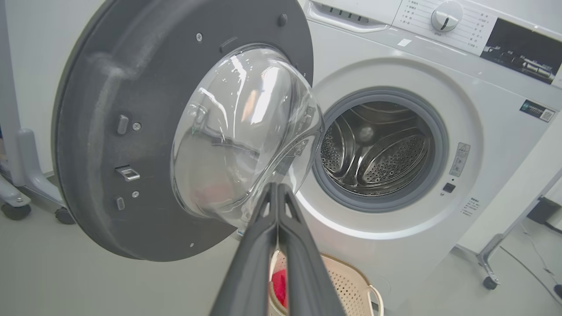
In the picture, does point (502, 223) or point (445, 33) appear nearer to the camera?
point (445, 33)

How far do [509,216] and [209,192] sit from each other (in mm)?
1386

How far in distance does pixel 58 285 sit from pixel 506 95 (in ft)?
3.347

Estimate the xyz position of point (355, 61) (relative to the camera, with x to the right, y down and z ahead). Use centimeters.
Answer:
(16.1, -24.3, 47.0)

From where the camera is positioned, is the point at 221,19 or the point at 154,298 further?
the point at 154,298

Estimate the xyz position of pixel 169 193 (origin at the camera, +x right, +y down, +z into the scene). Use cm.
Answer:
(-13.1, 2.6, 24.7)

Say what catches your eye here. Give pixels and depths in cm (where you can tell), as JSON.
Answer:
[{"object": "washing machine door", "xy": [109, 132], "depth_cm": 16.4}, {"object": "wheeled grey stand", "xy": [21, 176]}, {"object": "bare steel drum", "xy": [373, 153], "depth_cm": 86.1}]

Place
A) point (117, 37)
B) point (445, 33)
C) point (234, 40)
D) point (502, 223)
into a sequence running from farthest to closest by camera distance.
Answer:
point (502, 223)
point (445, 33)
point (234, 40)
point (117, 37)

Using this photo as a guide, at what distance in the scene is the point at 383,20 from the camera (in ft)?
1.384

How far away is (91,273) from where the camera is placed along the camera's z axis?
0.490m

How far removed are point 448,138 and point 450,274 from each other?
2.822 feet

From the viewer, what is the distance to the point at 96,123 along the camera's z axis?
0.156m

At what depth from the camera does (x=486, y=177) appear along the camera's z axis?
464 mm

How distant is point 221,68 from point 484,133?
53.9 cm

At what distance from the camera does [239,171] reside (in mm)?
274

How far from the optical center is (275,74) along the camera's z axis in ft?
0.905

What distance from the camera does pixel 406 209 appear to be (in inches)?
21.96

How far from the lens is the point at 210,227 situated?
14.07 inches
